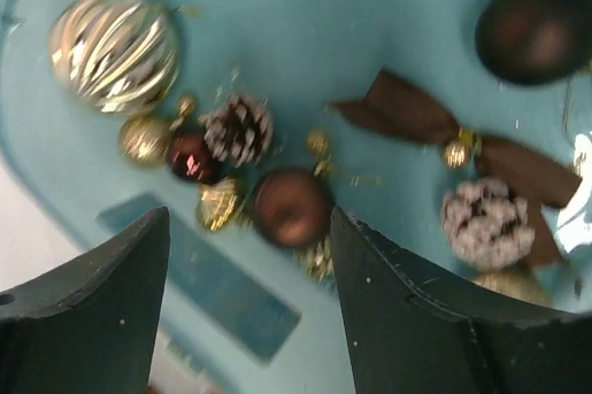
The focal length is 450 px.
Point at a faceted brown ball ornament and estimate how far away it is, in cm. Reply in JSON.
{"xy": [541, 28], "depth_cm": 17.2}
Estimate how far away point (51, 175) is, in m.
0.27
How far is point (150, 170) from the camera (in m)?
0.30
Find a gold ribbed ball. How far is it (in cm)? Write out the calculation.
Pixel: (144, 133)
Edges: (137, 165), (150, 115)
Size in the image = √((150 − 137)² + (165 − 115)²) = 52 px
Physical size ≈ 3.3 cm
Distance from the camera = focal length × physical size ÷ size in the image = 450 × 3.3 ÷ 52 = 28.6 cm
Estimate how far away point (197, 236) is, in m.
0.28
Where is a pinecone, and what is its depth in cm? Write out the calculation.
Pixel: (238, 136)
Edges: (213, 153), (267, 109)
Size in the image = √((267 − 213)² + (153 − 109)²) = 70 px
Physical size ≈ 4.0 cm
Distance from the camera = focal length × physical size ÷ size in the image = 450 × 4.0 ÷ 70 = 25.7 cm
